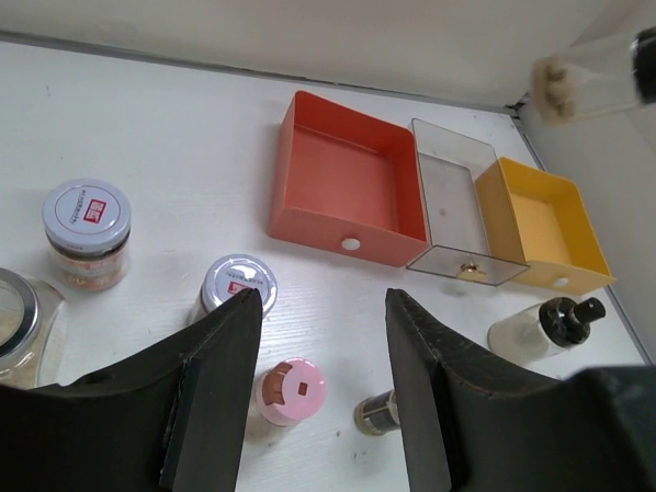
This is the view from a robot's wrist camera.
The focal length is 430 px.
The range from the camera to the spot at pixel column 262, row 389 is 12.9 inches.
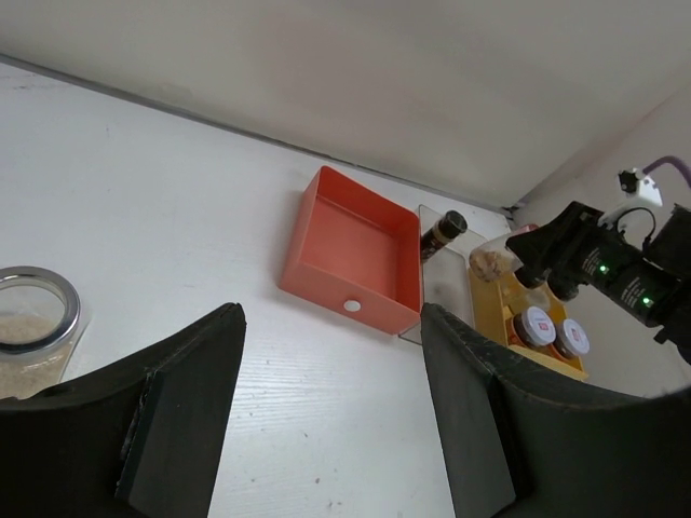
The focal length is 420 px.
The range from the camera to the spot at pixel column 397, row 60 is 24.3 inches.
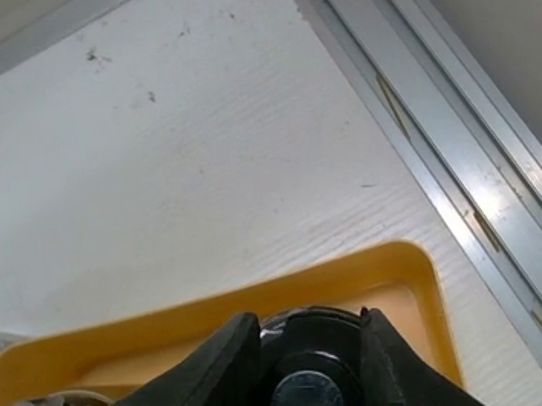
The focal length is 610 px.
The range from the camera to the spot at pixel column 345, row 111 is 12.3 inches.
